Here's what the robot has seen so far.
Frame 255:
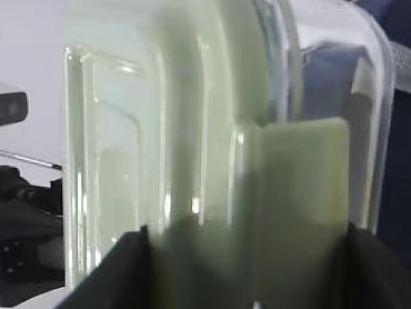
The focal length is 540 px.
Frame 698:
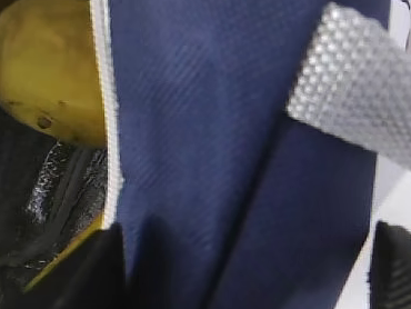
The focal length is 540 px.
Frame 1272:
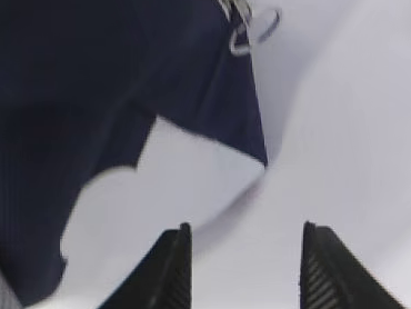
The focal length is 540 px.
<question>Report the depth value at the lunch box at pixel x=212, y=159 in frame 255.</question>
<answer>I'd say 9.6 centimeters.</answer>
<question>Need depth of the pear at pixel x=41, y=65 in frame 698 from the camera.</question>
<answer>The depth is 23.5 centimeters.</answer>
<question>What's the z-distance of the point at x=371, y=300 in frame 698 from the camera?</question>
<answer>That's 11.6 centimeters.</answer>
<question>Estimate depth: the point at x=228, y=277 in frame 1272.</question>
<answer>Depth: 30.2 centimeters.</answer>
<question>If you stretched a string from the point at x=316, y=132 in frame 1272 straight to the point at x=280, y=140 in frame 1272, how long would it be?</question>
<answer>Somewhere around 2.1 centimeters.</answer>
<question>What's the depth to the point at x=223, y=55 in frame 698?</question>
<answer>It's 9.6 centimeters away.</answer>
